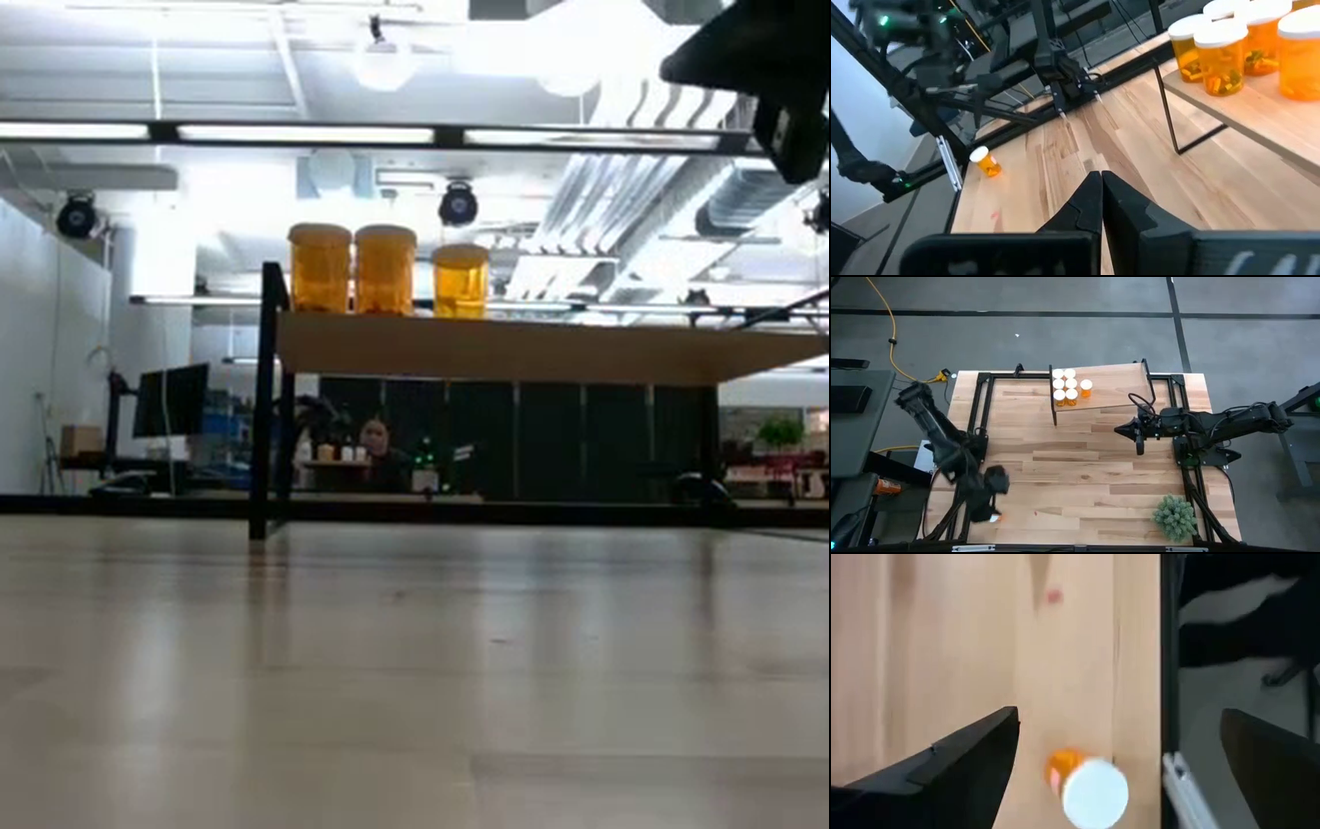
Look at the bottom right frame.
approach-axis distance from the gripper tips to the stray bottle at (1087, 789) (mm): 87
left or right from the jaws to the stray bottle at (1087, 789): left
